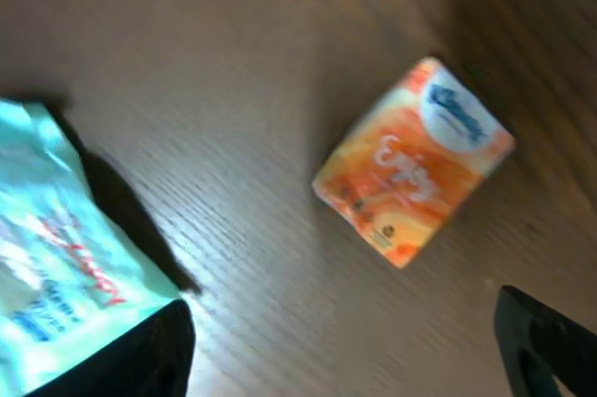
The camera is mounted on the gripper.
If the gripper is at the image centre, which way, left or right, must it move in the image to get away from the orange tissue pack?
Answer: Left.
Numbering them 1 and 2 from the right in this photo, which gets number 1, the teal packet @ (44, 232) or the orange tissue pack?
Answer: The orange tissue pack.
